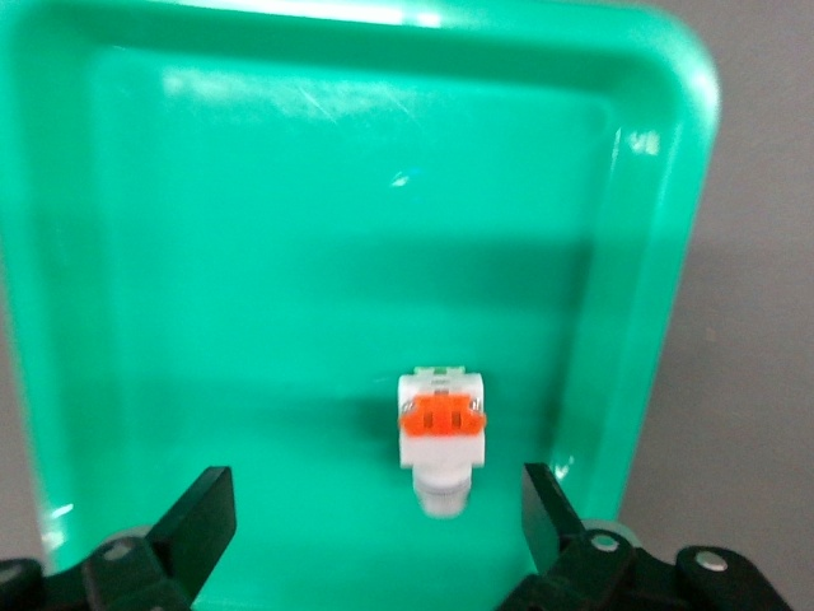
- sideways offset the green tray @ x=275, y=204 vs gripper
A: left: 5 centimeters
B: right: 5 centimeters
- A
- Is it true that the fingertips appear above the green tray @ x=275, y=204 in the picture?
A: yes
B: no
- B
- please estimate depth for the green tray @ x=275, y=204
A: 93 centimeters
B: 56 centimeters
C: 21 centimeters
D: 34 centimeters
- C
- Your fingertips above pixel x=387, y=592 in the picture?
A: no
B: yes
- B
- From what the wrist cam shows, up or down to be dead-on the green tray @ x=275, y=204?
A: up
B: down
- A
